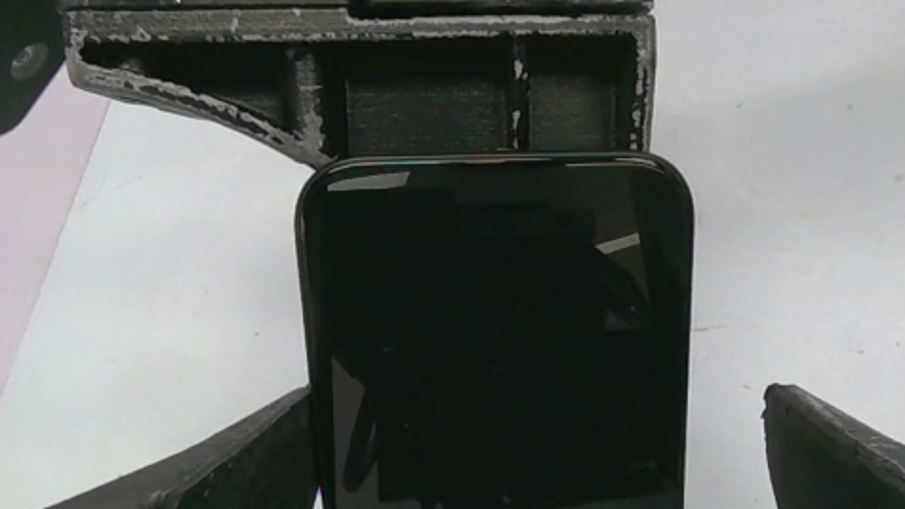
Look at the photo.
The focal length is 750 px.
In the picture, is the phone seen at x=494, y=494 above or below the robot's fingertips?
below
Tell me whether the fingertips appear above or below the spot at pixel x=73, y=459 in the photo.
above
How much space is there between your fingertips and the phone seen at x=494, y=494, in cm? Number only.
2.3
